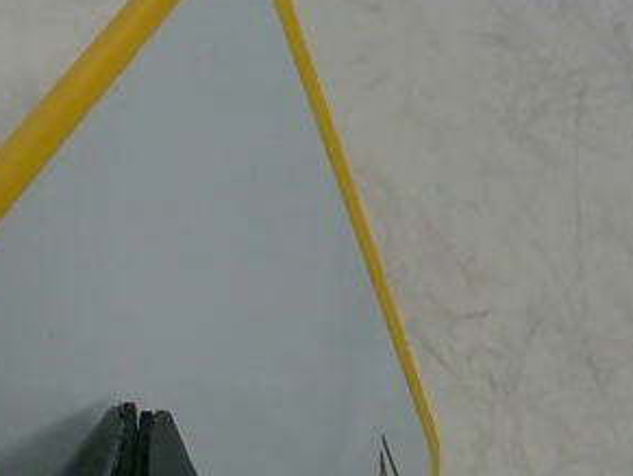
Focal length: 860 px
How far away from the viewer does the spot at pixel (340, 337) sit (inches)? Tell me briefly.
=> The camera is separated from the spot at pixel (340, 337) by 9.3 inches.
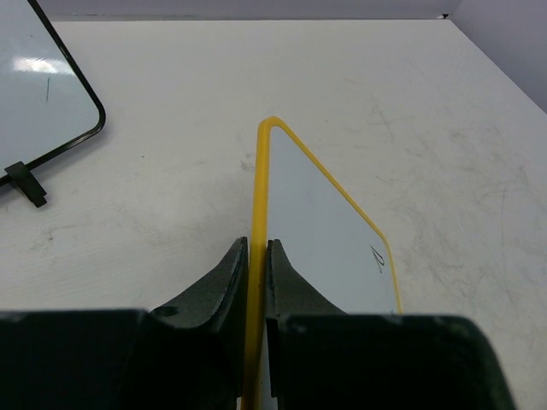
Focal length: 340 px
How far away from the viewer does the spot at pixel (20, 46) sit (inches)? Tell me briefly.
=> The camera is separated from the spot at pixel (20, 46) by 10.4 inches.
